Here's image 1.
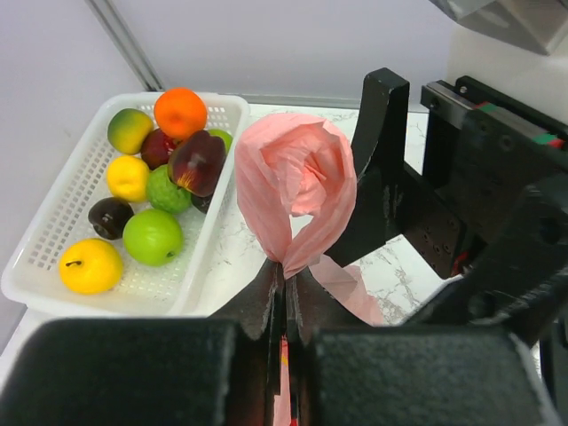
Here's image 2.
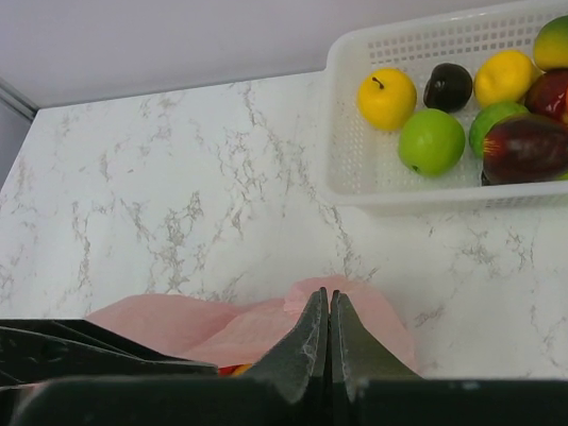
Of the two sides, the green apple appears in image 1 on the left.
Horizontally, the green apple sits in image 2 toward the right.
